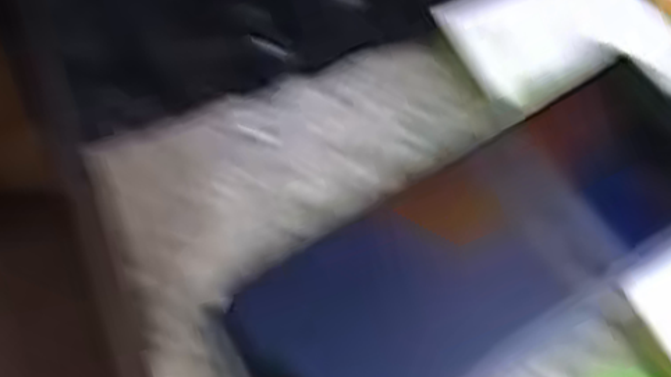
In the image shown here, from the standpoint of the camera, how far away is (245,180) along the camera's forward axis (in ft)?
1.25

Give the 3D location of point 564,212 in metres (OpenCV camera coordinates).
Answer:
(0.068, 0.007, 0.324)

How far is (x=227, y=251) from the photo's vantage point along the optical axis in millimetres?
362

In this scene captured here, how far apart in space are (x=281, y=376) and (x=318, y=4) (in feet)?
0.54

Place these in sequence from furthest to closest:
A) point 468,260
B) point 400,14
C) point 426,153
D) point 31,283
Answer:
1. point 31,283
2. point 400,14
3. point 426,153
4. point 468,260

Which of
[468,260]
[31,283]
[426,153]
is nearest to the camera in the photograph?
[468,260]

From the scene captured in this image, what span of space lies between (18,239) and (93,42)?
3.365ft

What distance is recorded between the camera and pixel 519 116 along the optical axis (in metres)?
0.35

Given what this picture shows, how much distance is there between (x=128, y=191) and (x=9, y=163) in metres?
0.99

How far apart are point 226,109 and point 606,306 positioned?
0.16 metres

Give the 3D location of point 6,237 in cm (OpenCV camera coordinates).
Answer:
(-40.7, 6.0, 140.8)

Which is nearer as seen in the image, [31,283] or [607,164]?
[607,164]

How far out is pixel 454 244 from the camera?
328mm

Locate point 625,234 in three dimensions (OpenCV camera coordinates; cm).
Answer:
(8.4, 1.3, 31.8)

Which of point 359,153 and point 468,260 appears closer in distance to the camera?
point 468,260

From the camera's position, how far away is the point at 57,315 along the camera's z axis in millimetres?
1497

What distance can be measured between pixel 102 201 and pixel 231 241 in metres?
0.05

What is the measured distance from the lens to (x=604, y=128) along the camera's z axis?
339mm

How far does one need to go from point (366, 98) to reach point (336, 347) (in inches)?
4.27

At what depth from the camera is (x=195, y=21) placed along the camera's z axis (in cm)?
44.1

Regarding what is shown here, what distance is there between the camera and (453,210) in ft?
1.10

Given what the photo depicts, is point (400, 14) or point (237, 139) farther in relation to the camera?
point (400, 14)

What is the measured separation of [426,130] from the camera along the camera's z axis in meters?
0.38
